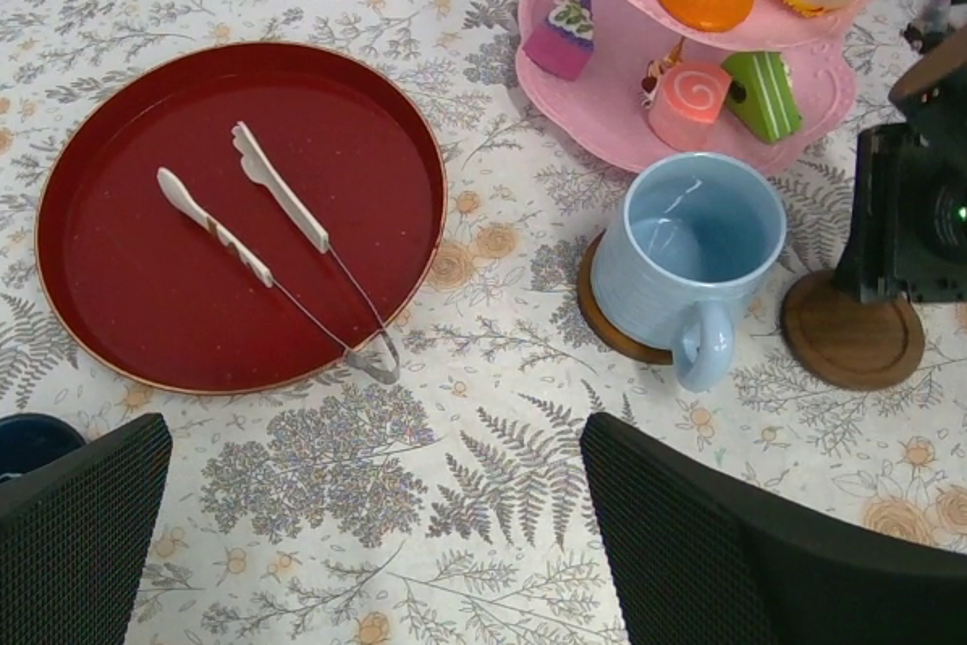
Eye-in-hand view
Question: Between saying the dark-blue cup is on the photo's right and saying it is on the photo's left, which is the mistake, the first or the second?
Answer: the first

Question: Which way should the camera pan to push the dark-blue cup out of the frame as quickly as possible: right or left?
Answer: right

